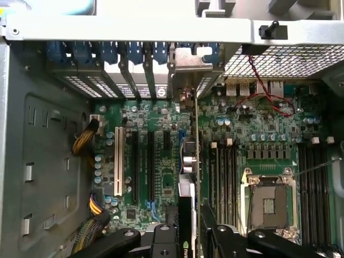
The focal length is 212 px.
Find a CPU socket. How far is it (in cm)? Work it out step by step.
Location: (267, 202)
Opposite edges: (241, 199), (296, 199)
Span in pixels = 296 - 241 = 55 px
Real span ≈ 7.6 cm
Distance from the camera = focal length × real span / span in pixels = 212 × 7.6 / 55 = 29.3 cm
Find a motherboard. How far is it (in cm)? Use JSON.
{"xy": [155, 129], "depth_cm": 28.3}
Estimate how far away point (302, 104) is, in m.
0.29
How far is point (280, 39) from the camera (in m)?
0.14
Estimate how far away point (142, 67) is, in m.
0.18
